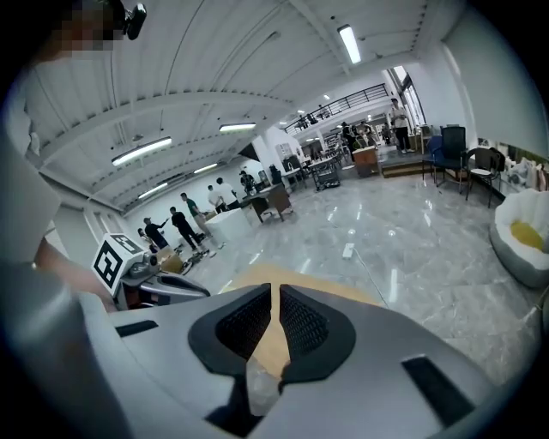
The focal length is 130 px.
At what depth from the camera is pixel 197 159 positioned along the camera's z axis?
14.280 ft

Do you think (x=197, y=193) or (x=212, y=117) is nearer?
(x=212, y=117)

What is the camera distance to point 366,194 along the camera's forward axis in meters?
2.16

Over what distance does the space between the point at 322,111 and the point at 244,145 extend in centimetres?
462.0

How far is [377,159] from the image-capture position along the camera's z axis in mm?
2570

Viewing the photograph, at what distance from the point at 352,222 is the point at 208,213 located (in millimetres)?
5417

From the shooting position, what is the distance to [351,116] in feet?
15.87

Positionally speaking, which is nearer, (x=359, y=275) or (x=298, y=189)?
(x=359, y=275)

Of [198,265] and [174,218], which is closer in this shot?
[198,265]

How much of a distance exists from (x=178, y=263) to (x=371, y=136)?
21.914 ft

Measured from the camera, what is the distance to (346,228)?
161.8 cm

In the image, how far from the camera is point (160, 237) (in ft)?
10.72

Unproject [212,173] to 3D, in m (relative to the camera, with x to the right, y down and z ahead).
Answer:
(-2.924, -2.249, 5.406)

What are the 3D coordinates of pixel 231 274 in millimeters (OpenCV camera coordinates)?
(-666, 778, 1799)

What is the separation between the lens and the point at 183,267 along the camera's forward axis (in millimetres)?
2553

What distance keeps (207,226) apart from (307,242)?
3321 millimetres

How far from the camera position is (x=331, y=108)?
5169 mm
